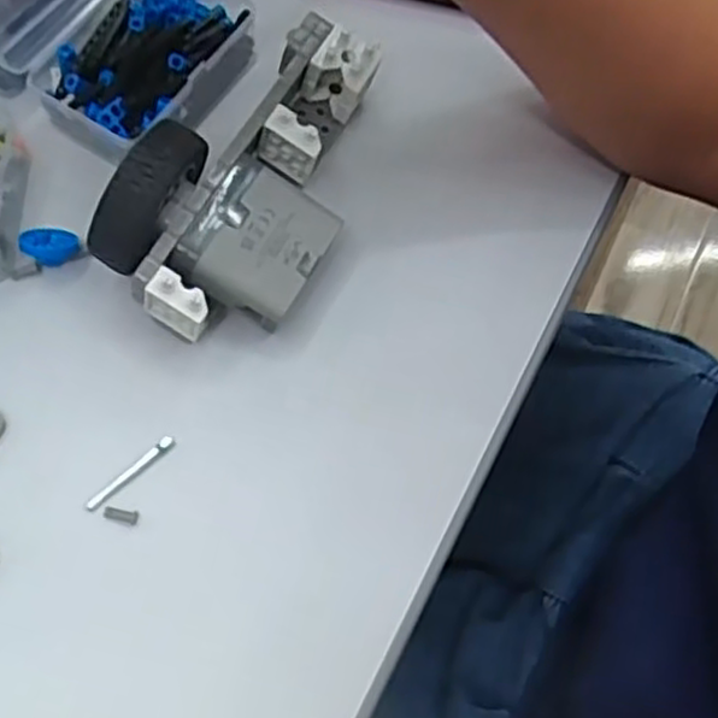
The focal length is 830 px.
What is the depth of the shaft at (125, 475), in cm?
33.2
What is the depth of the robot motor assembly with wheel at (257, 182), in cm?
34.7
